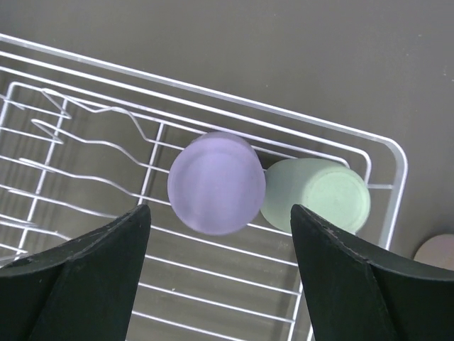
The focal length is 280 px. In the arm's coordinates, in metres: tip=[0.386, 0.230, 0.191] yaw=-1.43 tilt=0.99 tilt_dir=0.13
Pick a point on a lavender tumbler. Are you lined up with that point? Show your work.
Lavender tumbler: at (216, 177)
Where the gripper would land if lowered straight down: (220, 209)
Error right in the image ≈ -0.002 m
Error up in the image ≈ 0.020 m
Image right, in the arm's axes = (cos(yaw), sin(yaw)) = (cos(-1.43), sin(-1.43)) = (0.140, -0.990)
Image up, in the arm's axes = (-sin(yaw), cos(yaw)) = (0.990, 0.140)
Move = error right * image right + error up * image up = -0.002 * (0.140, -0.990) + 0.020 * (0.990, 0.140) = (0.020, 0.005) m
Target = tip + move = (0.386, 0.230) + (0.020, 0.005) = (0.406, 0.235) m
Distance to move = sqrt(0.020^2 + 0.005^2) = 0.021 m
Lined up (within 0.02 m)? 0.021 >= 0.02, so no
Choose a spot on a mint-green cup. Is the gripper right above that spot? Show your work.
Mint-green cup: at (327, 187)
Where the gripper would land if lowered straight down: (220, 209)
Error right in the image ≈ 0.076 m
Error up in the image ≈ 0.015 m
Image right, in the arm's axes = (cos(yaw), sin(yaw)) = (cos(-1.43), sin(-1.43)) = (0.140, -0.990)
Image up, in the arm's axes = (-sin(yaw), cos(yaw)) = (0.990, 0.140)
Move = error right * image right + error up * image up = 0.076 * (0.140, -0.990) + 0.015 * (0.990, 0.140) = (0.025, -0.073) m
Target = tip + move = (0.386, 0.230) + (0.025, -0.073) = (0.411, 0.157) m
Distance to move = sqrt(0.025^2 + (-0.073)^2) = 0.077 m
Lined up (within 0.02 m)? 0.077 >= 0.02, so no
